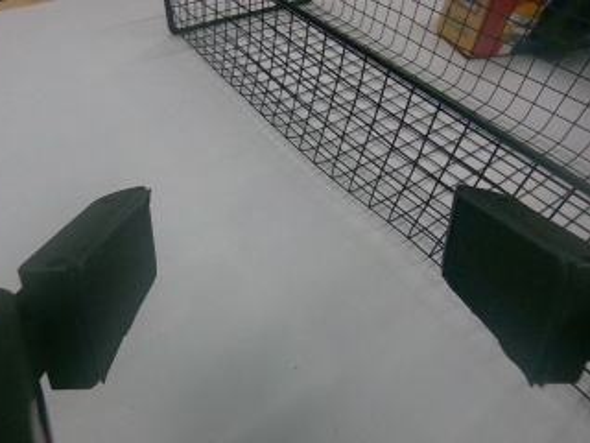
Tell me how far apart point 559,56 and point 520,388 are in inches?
12.55

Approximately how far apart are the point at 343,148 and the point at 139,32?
213mm

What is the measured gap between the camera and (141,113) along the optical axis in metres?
0.254

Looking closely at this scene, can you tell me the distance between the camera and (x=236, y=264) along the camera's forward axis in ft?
0.602

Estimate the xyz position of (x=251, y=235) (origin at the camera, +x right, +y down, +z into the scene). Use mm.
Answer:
(-21, 7, 196)

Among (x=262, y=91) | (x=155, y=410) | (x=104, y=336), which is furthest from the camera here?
(x=262, y=91)

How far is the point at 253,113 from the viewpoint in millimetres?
264

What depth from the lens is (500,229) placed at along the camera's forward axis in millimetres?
85

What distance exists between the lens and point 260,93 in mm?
278

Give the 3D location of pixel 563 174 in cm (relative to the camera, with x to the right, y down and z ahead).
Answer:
(8.1, -1.4, 12.4)

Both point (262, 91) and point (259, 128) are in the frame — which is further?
point (262, 91)

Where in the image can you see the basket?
(399, 119)

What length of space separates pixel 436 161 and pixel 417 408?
149mm

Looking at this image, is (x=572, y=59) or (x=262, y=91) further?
(x=572, y=59)

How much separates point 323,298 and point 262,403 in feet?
0.168

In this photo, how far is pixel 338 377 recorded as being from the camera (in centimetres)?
15.3

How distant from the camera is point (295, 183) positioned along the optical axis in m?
0.223

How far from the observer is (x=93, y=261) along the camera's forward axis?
7.0 centimetres
